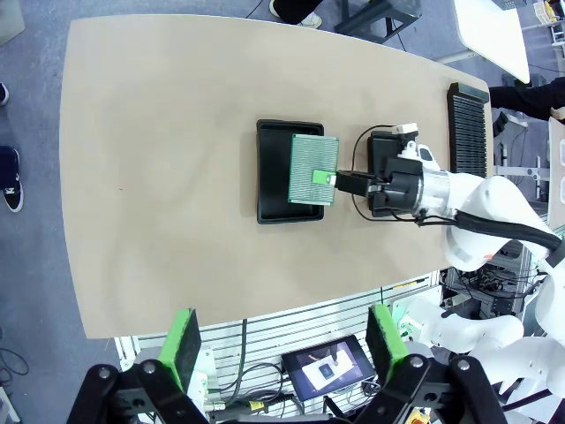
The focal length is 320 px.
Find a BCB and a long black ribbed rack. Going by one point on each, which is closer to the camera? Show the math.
BCB: pixel (312, 168), depth ≈ 54.3 cm
Long black ribbed rack: pixel (467, 124), depth ≈ 79.6 cm
Depths: 54.3 < 79.6
Answer: BCB
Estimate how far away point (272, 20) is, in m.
1.420
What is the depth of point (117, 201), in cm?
49.5
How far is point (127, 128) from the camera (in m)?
0.484
